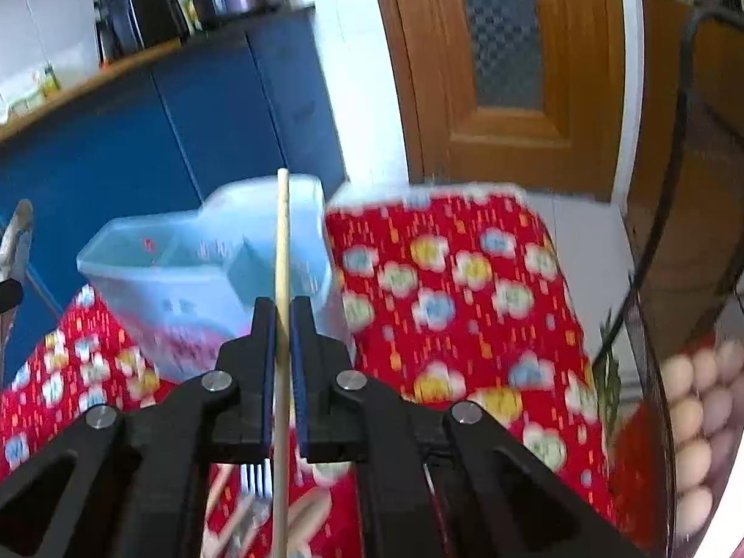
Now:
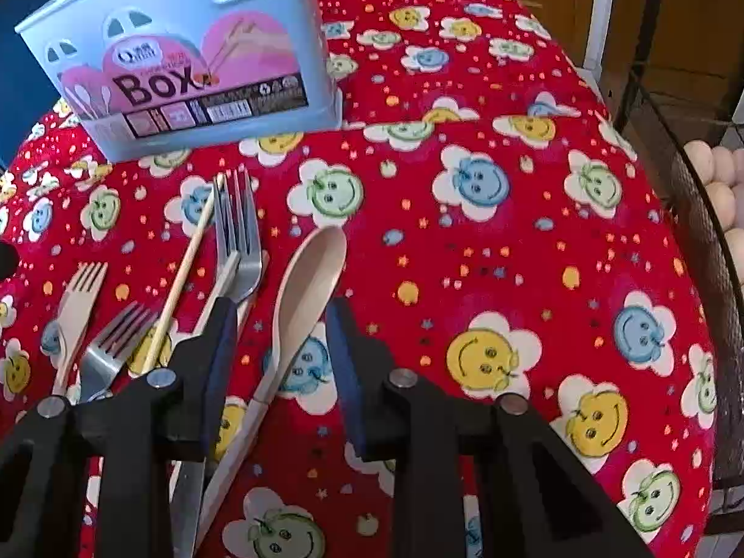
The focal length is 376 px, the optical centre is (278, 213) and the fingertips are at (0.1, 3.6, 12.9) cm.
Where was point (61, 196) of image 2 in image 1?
[114, 392]
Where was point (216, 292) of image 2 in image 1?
[236, 517]
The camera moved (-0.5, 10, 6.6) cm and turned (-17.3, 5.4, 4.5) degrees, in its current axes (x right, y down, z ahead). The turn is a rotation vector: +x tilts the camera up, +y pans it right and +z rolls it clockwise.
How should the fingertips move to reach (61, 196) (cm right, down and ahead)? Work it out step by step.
In image 1: (114, 392)
Lens distortion: too large to triangulate
Estimated depth ≈ 25.6 cm
Right of the camera ≈ -16.8 cm
Down from the camera ≈ -1.3 cm
Offset = (right, down, depth) - fingertips = (-16.8, -1.3, 25.6) - (0.1, 3.6, 12.9) = (-16.9, -4.9, 12.7) cm
Is that point where the fingertips would close? no
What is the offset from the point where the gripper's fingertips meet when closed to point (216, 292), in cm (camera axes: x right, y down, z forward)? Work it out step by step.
In image 1: (236, 517)
Lens distortion: too large to triangulate
Estimated depth ≈ 16.4 cm
Right of the camera = (x - centre x) × depth / focal length = (216 - 278) × 16.4 / 376 = -2.7 cm
Down from the camera = (y - centre y) × depth / focal length = (292 - 213) × 16.4 / 376 = 3.4 cm
Offset = (right, down, depth) - fingertips = (-2.7, 3.4, 16.4) - (0.1, 3.6, 12.9) = (-2.8, -0.2, 3.5) cm
Is that point where the fingertips would close? no
